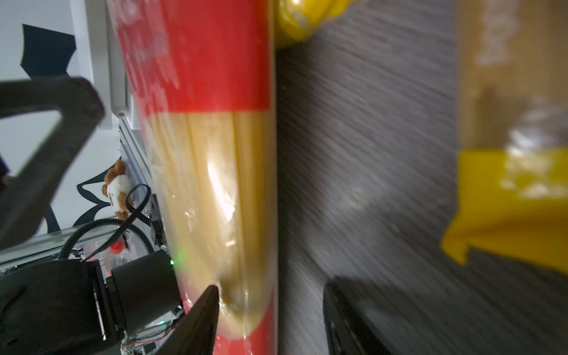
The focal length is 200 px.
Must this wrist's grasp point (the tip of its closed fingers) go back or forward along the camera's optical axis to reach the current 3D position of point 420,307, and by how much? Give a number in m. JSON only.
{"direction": "back", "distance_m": 0.025}

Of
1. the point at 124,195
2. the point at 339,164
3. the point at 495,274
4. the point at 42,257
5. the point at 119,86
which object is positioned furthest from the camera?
the point at 42,257

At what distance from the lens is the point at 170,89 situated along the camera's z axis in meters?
0.068

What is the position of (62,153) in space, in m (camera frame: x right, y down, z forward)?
(-0.086, -0.010, 0.082)

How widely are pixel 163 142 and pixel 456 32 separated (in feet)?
0.323

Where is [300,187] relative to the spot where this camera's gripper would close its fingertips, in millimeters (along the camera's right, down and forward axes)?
(15, -47, 4)

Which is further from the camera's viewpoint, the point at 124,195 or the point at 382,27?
the point at 124,195

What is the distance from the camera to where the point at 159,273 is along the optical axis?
0.204m

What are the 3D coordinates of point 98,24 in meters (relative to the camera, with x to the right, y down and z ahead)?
(-0.137, -0.116, 0.159)

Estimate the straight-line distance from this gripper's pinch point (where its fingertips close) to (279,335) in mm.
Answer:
61

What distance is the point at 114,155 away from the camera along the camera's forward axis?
1.390 ft

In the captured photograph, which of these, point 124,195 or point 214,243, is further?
point 124,195

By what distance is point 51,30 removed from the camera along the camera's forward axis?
0.900ft

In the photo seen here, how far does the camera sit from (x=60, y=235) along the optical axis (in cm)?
43.7

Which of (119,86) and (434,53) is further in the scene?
(119,86)

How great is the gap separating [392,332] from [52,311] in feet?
0.724

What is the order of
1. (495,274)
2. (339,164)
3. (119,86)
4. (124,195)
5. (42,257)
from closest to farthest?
1. (495,274)
2. (339,164)
3. (119,86)
4. (124,195)
5. (42,257)

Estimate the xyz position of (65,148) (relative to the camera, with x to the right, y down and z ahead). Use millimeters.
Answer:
(-85, -12, 82)

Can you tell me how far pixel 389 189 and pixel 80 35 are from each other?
26.8 cm

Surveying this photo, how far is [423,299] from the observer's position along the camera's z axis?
0.069 m

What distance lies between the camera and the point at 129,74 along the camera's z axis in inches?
3.27

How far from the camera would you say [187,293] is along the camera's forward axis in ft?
0.378

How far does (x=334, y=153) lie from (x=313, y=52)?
4.0 centimetres

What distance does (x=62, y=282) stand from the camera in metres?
0.161

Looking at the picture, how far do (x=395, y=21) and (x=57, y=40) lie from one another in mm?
431

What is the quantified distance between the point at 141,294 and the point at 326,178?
20.6 cm

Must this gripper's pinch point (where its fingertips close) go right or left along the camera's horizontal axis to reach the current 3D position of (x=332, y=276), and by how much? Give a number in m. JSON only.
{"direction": "right", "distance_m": 0.030}
